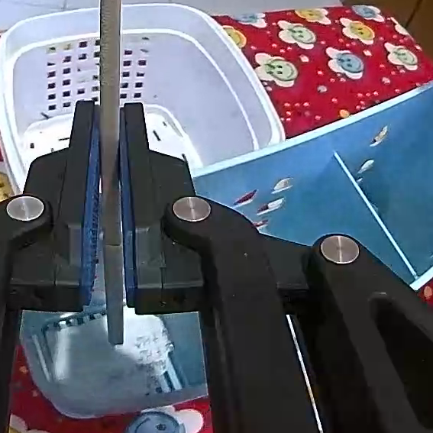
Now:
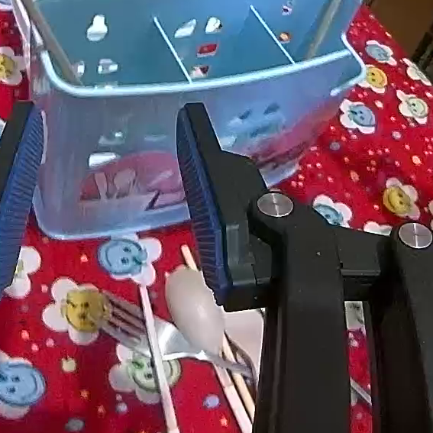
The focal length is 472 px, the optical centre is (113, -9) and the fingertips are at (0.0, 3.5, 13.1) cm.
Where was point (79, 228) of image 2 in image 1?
[100, 401]
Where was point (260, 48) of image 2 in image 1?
[341, 201]
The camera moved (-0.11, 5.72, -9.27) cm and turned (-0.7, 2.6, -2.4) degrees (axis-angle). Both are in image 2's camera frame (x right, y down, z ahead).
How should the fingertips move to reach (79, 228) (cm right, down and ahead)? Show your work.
Same point in image 1: (100, 401)
Lens distortion: too large to triangulate
Depth by eye ≈ 25.1 cm
Right of the camera ≈ -2.0 cm
Down from the camera ≈ 13.9 cm
From the fingertips = (right, down, depth) - fingertips = (-2.0, 13.9, 25.1) - (0.0, 3.5, 13.1) = (-2.0, 10.4, 12.0) cm
Between the fingers? no
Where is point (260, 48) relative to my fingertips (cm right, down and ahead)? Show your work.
Same point in image 1: (341, 201)
Lens distortion: too large to triangulate
Depth by eye ≈ 25.8 cm
Right of the camera ≈ 8.3 cm
Down from the camera ≈ 3.3 cm
From the fingertips = (right, down, depth) - fingertips = (8.3, 3.3, 25.8) - (0.0, 3.5, 13.1) = (8.3, -0.2, 12.7) cm
Between the fingers? no
